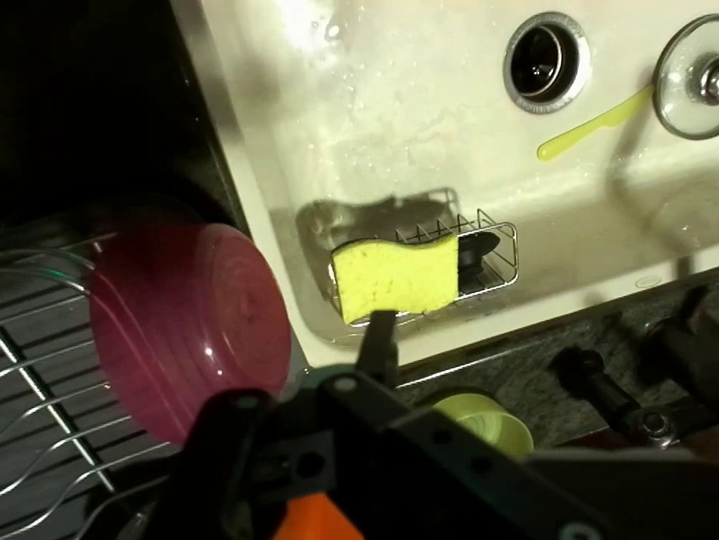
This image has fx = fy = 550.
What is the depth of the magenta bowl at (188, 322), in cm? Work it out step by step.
Physical span: about 9.2 cm
Edges: (100, 363), (273, 277)
Apparent span = sqrt((273 - 100)^2 + (363 - 277)^2) = 193 px
Distance from the camera = focal length * physical span / apparent span = 550 * 9.2 / 193 = 26.2 cm
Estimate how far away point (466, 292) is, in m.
0.56
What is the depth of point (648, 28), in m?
0.66
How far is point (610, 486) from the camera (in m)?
0.09
